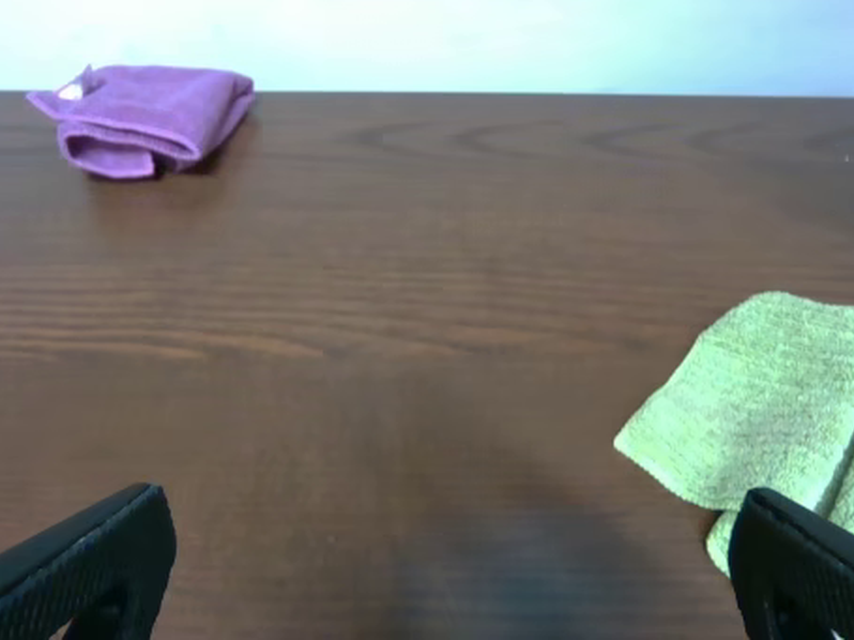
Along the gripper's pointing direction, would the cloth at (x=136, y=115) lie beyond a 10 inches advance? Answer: Yes.
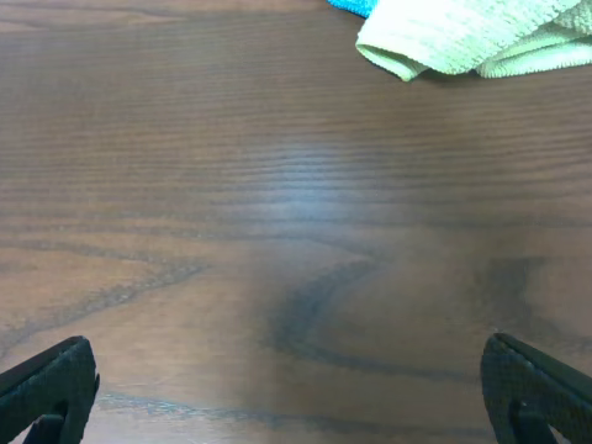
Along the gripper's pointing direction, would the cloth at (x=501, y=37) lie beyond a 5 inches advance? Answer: Yes.
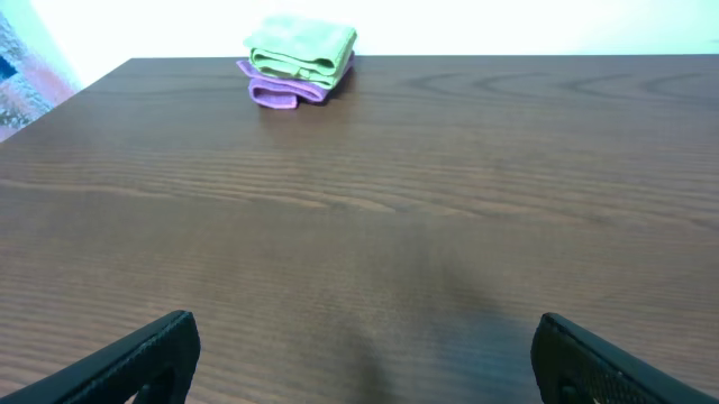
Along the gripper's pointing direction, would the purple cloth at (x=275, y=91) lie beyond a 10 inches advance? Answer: Yes.
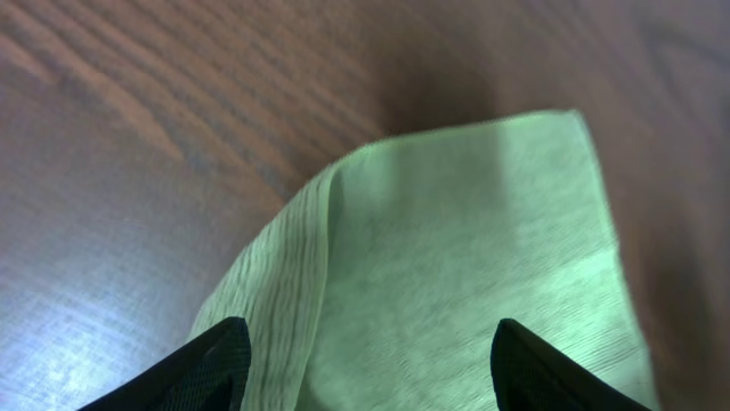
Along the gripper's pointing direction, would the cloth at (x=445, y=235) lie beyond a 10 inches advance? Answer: No.
